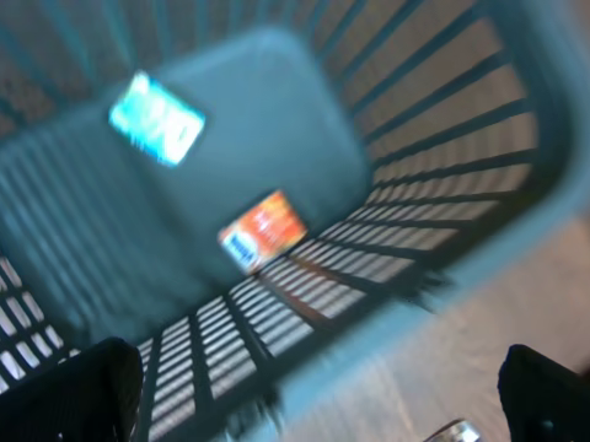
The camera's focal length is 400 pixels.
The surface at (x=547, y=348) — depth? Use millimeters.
541 mm
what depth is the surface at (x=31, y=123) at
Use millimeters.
375 mm
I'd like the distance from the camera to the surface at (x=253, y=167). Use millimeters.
431 mm
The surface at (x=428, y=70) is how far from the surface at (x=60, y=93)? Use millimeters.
316 mm
